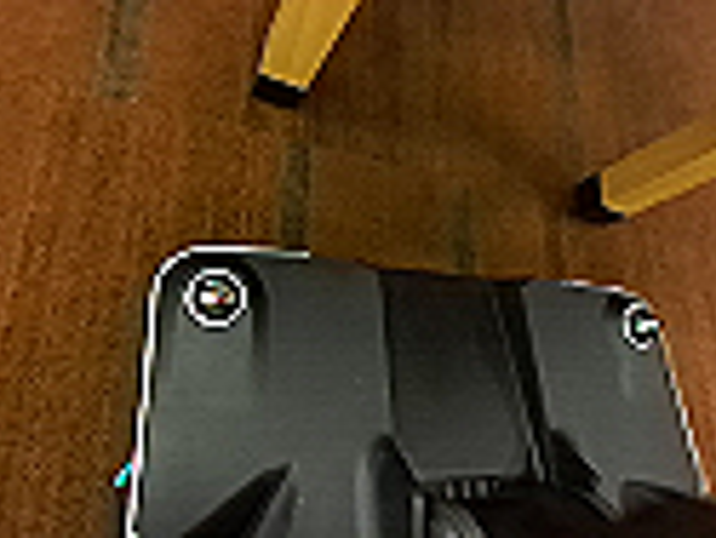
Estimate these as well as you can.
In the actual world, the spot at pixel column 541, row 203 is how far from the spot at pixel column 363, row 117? approx. 42.1cm
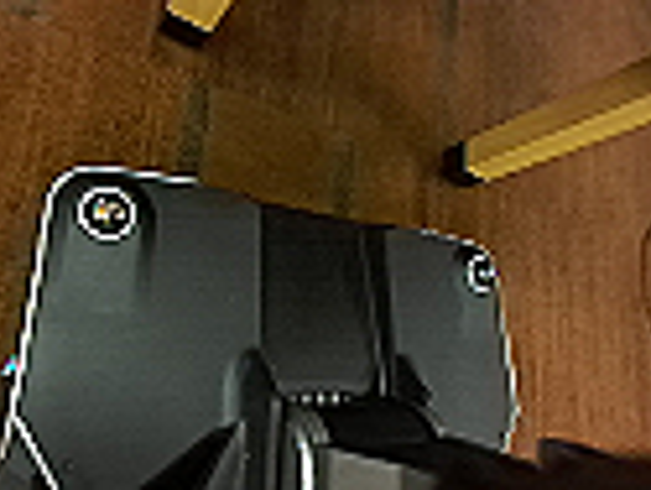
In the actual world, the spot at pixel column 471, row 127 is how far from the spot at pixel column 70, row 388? approx. 113.2cm
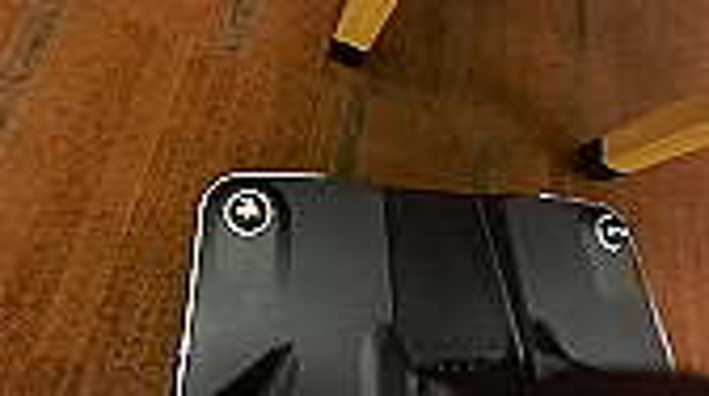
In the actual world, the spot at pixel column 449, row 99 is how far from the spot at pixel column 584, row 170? approx. 41.4cm
